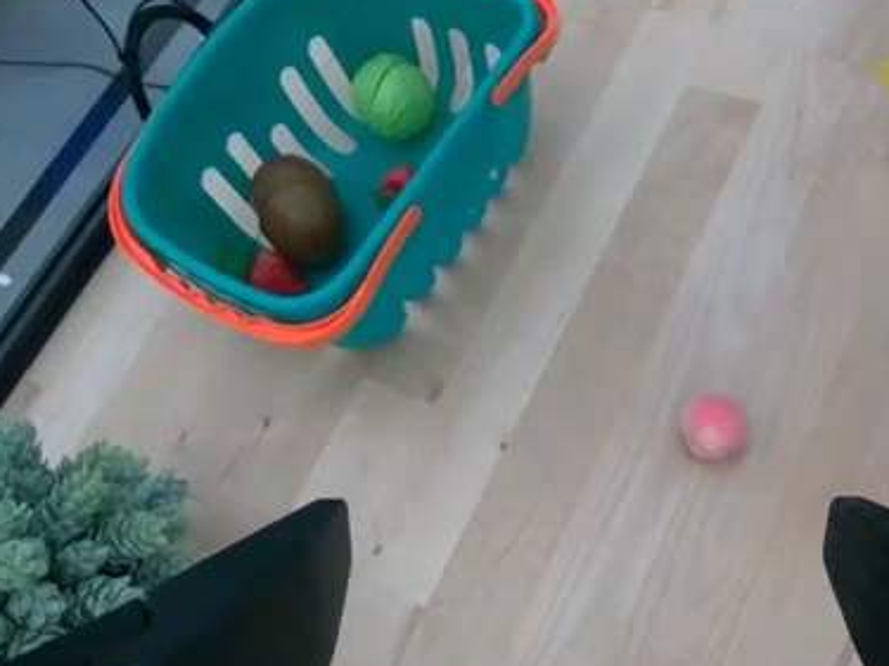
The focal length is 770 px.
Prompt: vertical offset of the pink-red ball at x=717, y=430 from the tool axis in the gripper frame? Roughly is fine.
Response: Down by 8 cm

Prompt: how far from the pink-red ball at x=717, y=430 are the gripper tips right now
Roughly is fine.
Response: Approx. 27 cm

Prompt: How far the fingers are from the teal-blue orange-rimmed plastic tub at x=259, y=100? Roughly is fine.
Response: Approx. 42 cm

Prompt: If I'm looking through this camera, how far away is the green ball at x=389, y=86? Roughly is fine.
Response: Approx. 46 cm

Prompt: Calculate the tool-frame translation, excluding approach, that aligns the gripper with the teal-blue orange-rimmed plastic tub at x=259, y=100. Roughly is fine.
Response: Left by 16 cm and up by 7 cm

